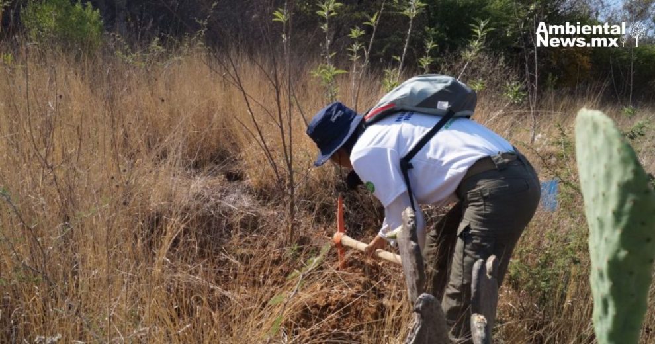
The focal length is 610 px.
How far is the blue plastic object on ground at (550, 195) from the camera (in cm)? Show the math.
Edges: (550, 179), (549, 211)
Actual span ≈ 18.7 cm
Apparent span = √((550 − 549)² + (211 − 179)²) = 32 px
Distance from the camera = focal length × actual span / apparent span = 610 × 18.7 / 32 = 356.5 cm
